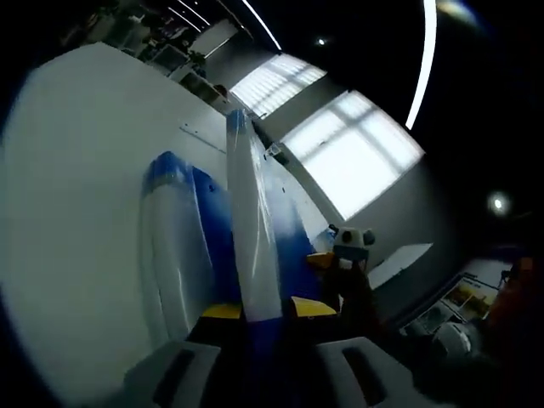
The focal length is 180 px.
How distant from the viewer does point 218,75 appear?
14.616ft

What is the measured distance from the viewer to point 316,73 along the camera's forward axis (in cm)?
288.4

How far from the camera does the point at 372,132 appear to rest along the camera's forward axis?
2.27 meters

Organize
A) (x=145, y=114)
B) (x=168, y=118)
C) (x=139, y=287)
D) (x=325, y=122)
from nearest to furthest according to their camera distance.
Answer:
(x=139, y=287), (x=145, y=114), (x=168, y=118), (x=325, y=122)

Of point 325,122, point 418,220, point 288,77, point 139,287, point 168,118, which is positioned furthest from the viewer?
point 288,77

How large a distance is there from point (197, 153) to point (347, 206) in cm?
237.5

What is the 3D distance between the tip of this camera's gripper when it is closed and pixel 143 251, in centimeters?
11.7

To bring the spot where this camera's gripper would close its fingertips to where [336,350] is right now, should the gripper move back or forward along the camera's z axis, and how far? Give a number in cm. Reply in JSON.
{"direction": "back", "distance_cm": 6.9}

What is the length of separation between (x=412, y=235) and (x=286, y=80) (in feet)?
12.89

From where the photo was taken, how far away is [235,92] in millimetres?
3883

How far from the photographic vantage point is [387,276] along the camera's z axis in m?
1.03

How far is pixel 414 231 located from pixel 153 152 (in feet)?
8.91

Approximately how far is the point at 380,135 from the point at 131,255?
10.087 ft

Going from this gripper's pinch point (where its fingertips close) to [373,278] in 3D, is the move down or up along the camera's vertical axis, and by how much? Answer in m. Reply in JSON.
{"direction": "down", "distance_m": 0.498}

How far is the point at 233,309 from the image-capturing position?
0.316 ft

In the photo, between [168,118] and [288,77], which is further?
[288,77]

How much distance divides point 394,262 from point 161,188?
1.69 meters

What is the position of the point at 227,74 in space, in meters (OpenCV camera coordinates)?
(-1.353, -4.479, 4.239)

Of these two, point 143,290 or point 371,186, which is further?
point 371,186

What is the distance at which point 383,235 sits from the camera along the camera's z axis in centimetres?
207.2

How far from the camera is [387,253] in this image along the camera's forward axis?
2016 millimetres

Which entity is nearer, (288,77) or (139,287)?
(139,287)

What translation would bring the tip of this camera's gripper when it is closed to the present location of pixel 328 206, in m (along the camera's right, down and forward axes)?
(0.847, -0.197, 2.385)

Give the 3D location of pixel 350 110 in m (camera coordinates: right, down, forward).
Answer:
(1.386, -1.831, 2.475)

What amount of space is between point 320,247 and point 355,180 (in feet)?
6.53

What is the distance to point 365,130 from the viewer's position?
2.34 metres

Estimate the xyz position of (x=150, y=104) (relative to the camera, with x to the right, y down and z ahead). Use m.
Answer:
(-0.290, -0.270, 0.300)
